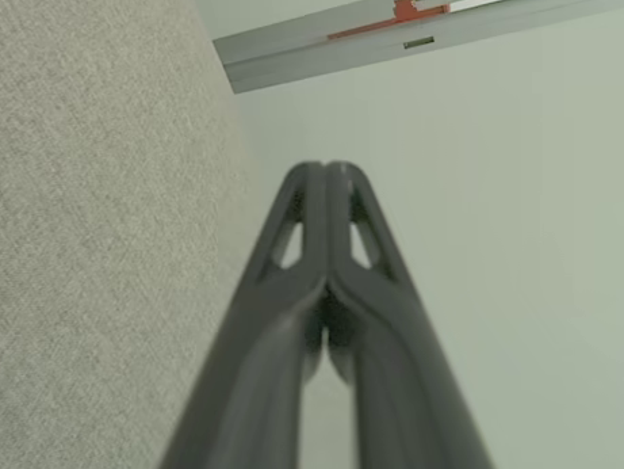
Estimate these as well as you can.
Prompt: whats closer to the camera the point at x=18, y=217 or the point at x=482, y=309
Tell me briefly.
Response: It's the point at x=18, y=217.

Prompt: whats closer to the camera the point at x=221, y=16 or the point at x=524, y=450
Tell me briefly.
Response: It's the point at x=221, y=16.

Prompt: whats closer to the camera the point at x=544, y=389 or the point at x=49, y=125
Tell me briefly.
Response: It's the point at x=49, y=125.

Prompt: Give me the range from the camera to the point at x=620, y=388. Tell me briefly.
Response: About 108.8 cm.

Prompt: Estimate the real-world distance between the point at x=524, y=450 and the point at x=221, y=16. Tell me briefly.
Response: About 92.1 cm.

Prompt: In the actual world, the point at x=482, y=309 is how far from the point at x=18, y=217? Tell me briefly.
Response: Roughly 87.0 cm in a straight line.

